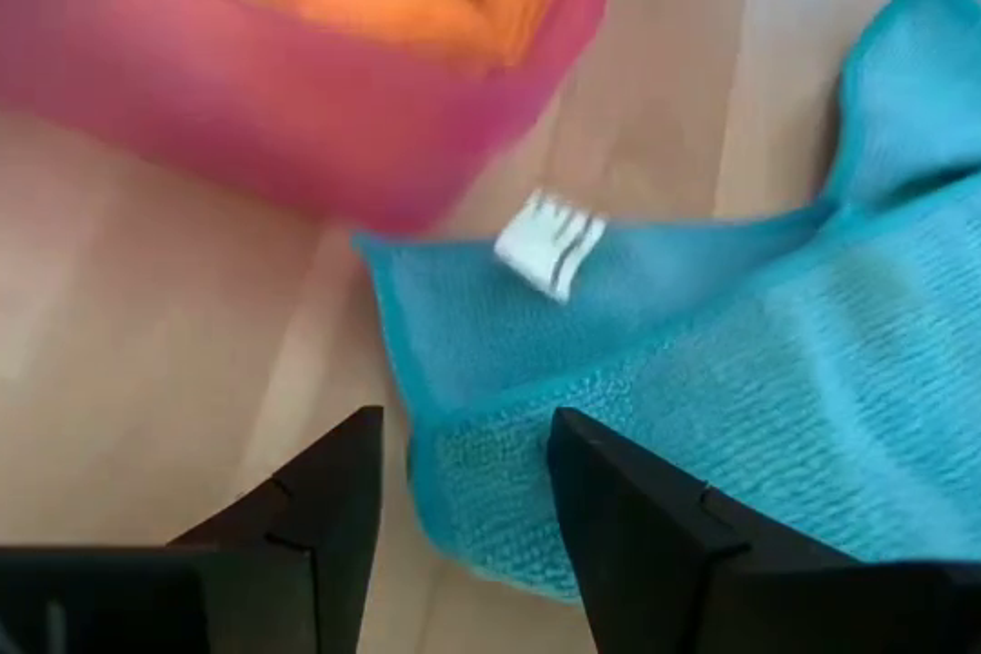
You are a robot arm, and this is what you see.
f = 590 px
Prompt: Work out how far left or right the teal towel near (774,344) is from the claw. Use a full sentence.
Response: Taken left-right from the claw, the teal towel is located 62 millimetres right.

Prompt: gripper axis vs the white tag: inside 10 millimetres? True or false?
Response: False

Prompt: How far away from the viewer does the white tag sit? Use a full sentence.
Response: In this image, the depth of the white tag is roughly 138 millimetres.

Prompt: tcp to the teal towel along the approach axis, how far
Use a full sentence.
Response: The along-axis distance from the fingertips to the teal towel works out to 15 millimetres.

